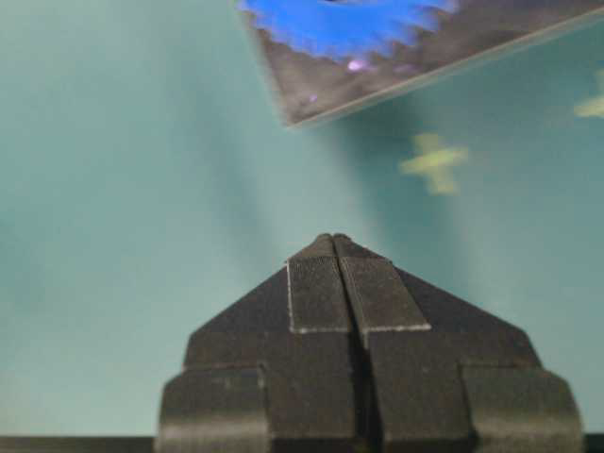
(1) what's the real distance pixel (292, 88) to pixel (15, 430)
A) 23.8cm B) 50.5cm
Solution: A) 23.8cm
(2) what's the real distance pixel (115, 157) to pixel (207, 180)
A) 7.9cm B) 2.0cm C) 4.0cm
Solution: C) 4.0cm
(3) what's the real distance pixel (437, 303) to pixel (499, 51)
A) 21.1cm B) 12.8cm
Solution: B) 12.8cm
